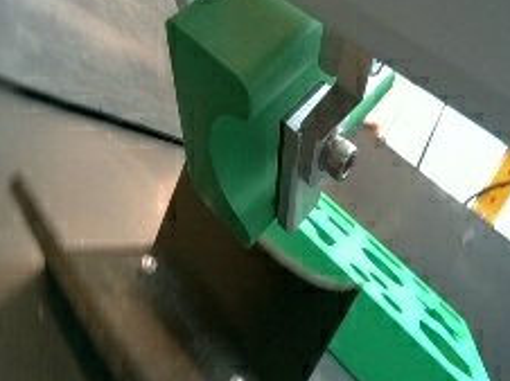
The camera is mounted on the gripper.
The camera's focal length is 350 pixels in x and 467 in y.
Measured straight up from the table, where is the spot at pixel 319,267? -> ~39 millimetres
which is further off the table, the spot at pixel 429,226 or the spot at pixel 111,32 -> the spot at pixel 429,226
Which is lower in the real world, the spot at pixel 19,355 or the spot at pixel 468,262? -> the spot at pixel 19,355
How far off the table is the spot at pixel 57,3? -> ~57 millimetres
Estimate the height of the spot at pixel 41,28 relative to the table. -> ~39 millimetres
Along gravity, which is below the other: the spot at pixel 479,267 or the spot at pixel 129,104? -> the spot at pixel 129,104
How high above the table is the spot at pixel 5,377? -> ~0 millimetres
